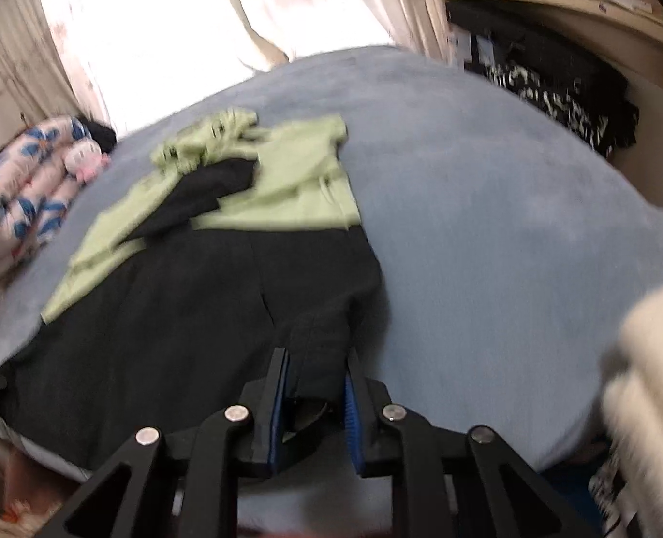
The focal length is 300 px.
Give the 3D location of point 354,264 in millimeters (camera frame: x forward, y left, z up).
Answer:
(245, -19, 4)

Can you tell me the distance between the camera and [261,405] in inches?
3.17

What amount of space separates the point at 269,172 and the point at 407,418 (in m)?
0.40

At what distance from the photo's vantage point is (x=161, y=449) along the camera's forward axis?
0.06 metres

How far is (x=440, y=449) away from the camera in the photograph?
0.06 m

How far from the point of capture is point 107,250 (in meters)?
0.42

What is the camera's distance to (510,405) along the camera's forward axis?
137 millimetres

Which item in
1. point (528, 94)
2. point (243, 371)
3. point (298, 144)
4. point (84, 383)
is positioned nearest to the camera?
point (243, 371)

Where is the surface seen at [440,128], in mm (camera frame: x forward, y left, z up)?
(407, -174, 222)

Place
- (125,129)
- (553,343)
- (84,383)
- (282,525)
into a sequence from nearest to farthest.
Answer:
(282,525)
(553,343)
(84,383)
(125,129)

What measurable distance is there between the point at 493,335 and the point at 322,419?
131 millimetres

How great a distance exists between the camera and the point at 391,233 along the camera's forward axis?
272 mm

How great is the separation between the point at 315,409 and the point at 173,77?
5.316 feet

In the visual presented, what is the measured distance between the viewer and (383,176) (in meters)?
0.34

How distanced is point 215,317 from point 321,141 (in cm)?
31.6

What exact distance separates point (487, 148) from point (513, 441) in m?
0.36

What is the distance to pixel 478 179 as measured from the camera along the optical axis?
0.30m

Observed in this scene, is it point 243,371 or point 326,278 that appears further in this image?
point 326,278

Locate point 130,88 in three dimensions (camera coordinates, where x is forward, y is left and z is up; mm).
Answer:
(1042, 1009, 950)

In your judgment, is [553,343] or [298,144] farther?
[298,144]

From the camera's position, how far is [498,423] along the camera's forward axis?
0.436 feet

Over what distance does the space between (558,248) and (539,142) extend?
253 mm

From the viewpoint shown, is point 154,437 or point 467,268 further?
point 467,268
